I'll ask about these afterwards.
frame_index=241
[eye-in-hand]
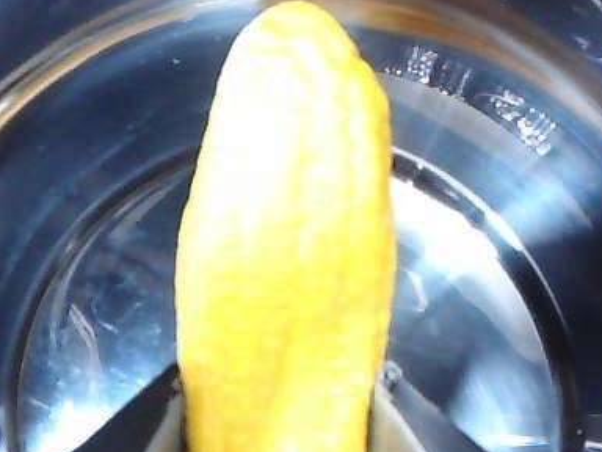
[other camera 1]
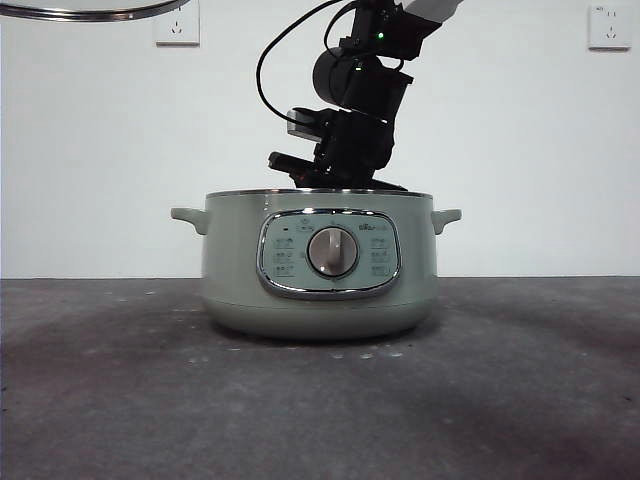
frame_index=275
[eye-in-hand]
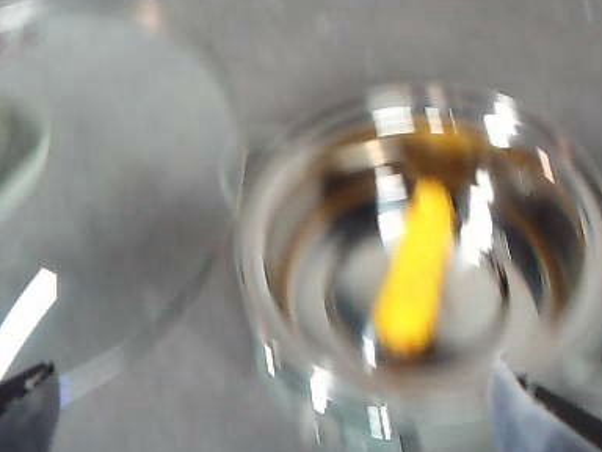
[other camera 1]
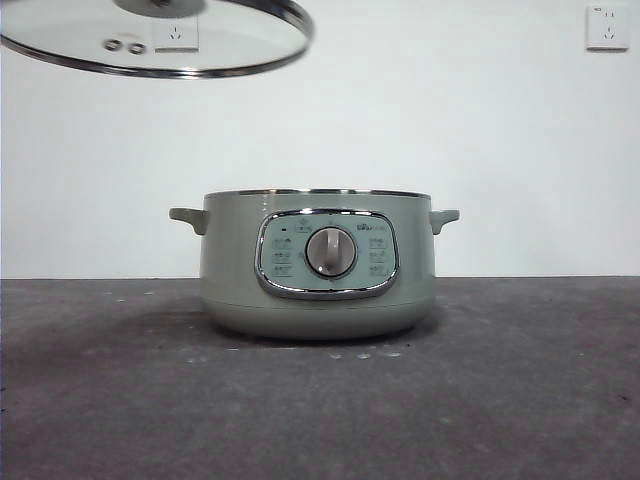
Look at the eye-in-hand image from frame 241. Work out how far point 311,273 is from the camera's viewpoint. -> around 121 mm
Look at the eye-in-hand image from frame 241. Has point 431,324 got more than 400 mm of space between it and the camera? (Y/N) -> N
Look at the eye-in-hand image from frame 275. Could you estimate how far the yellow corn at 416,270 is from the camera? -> around 493 mm
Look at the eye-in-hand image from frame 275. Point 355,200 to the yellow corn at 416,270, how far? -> around 82 mm
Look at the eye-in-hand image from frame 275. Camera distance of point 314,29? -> around 725 mm
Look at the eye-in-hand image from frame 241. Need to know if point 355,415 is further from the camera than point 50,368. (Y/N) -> N
